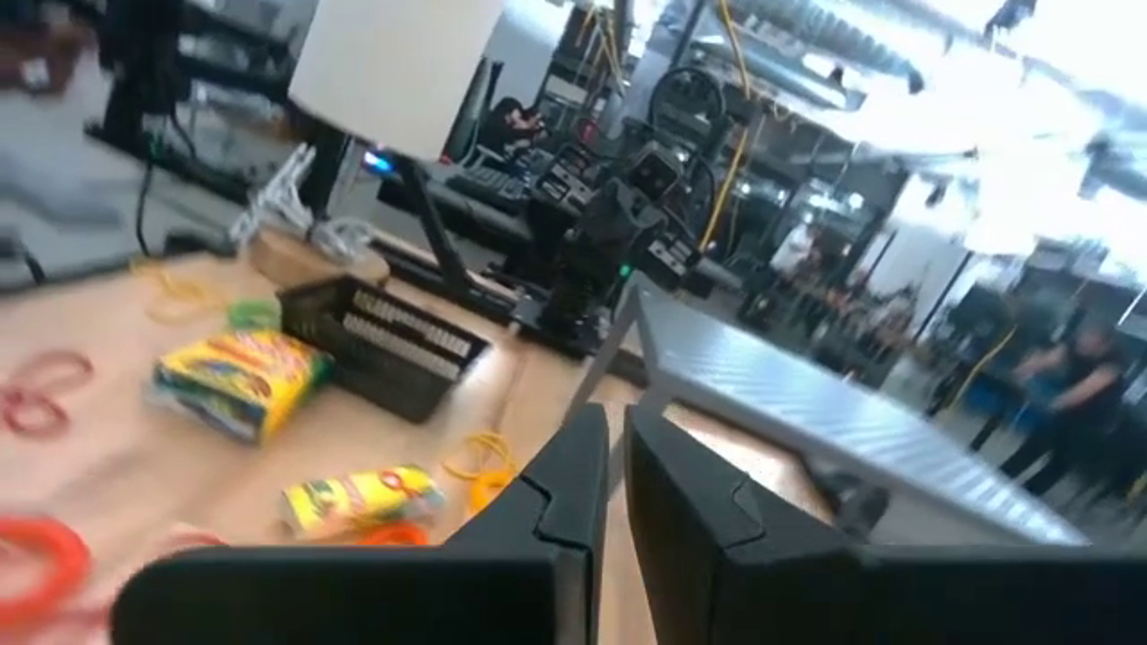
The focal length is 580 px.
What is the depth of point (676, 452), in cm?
8.3
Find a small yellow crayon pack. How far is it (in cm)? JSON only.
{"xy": [237, 378], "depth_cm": 36.2}
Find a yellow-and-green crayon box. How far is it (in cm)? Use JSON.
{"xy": [336, 504], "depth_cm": 30.6}
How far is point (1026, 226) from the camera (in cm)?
354.6
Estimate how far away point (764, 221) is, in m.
3.683
